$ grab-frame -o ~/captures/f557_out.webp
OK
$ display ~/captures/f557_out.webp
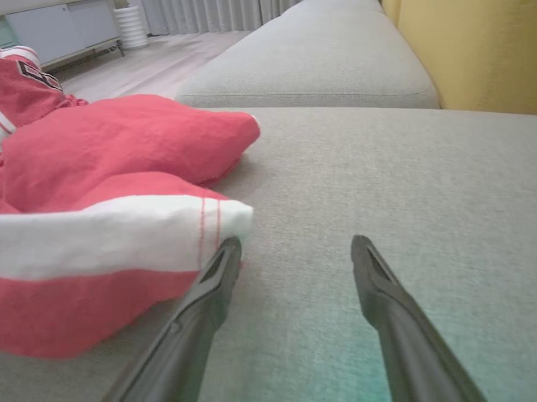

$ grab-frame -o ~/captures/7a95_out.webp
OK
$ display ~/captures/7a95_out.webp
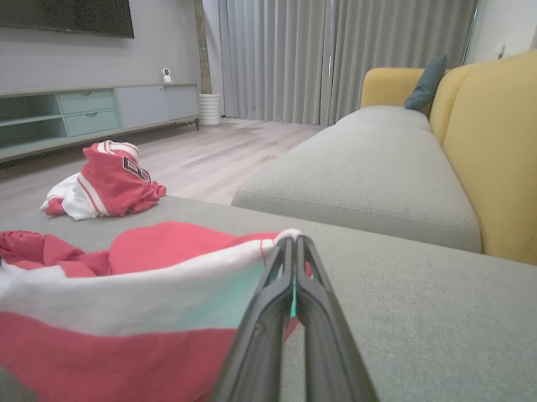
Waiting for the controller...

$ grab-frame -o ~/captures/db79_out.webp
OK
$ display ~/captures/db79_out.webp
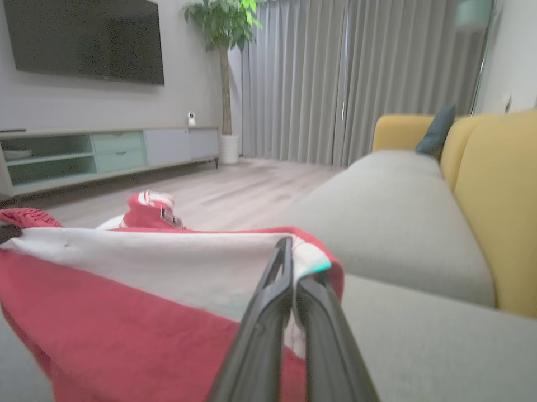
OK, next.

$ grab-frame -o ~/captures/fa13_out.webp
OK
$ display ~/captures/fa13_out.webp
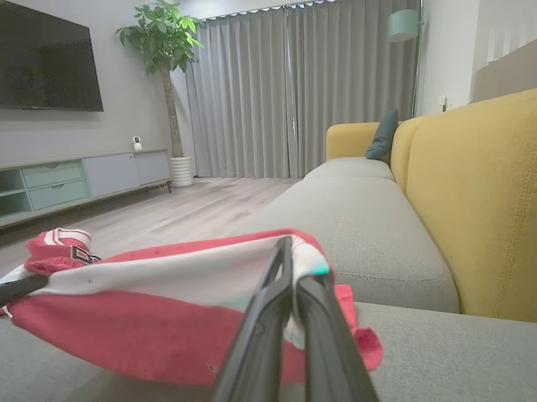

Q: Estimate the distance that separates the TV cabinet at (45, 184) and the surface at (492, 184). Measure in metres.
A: 2.530
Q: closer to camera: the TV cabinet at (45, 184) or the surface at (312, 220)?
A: surface at (312, 220)
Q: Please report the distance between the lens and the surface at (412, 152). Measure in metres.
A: 1.330
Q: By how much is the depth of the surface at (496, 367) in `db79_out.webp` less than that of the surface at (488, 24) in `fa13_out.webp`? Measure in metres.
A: 1.077
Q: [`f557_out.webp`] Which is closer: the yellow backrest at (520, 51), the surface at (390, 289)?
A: surface at (390, 289)
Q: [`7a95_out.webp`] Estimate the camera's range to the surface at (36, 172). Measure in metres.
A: 1.921
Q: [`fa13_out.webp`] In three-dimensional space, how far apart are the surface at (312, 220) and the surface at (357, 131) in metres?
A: 2.129
